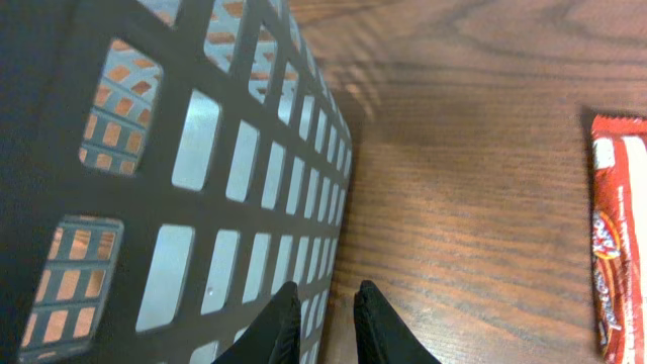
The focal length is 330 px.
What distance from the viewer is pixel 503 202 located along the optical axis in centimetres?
24.8

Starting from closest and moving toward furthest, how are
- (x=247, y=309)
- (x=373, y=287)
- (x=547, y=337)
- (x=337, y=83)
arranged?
(x=373, y=287)
(x=247, y=309)
(x=547, y=337)
(x=337, y=83)

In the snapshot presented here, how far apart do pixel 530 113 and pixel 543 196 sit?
6.5cm

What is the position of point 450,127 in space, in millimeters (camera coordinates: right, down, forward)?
(104, -46, 274)

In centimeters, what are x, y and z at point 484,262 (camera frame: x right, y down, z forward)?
(11.9, 6.0, 24.5)

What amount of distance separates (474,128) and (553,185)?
2.77 inches

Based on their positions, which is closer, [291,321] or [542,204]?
[291,321]

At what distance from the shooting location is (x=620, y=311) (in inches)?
7.65

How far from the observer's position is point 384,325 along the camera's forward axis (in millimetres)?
67

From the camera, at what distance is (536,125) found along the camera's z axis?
24.9cm

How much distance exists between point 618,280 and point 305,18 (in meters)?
0.346

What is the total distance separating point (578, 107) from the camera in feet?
0.791

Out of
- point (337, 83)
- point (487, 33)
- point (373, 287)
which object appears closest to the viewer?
point (373, 287)

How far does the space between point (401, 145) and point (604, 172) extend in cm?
14.0

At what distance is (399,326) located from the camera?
67mm

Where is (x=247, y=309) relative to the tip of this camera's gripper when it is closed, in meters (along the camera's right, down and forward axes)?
(-0.033, 0.020, 0.044)

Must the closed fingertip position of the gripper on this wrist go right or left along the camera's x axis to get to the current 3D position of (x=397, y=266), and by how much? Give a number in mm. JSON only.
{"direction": "right", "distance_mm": 60}

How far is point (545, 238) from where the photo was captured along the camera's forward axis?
0.234m

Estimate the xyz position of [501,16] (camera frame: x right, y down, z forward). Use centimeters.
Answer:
(14.9, -14.0, 27.5)

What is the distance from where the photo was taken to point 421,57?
296 millimetres

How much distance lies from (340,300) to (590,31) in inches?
11.39

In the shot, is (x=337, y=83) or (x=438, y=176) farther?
(x=337, y=83)

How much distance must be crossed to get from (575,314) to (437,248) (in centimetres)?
9.7

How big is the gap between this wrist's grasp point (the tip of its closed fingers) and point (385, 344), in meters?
0.037

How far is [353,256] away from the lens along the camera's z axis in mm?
283

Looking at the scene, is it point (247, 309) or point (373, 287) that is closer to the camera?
point (373, 287)

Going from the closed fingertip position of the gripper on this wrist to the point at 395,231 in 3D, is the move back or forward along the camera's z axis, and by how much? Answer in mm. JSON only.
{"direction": "forward", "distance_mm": 179}
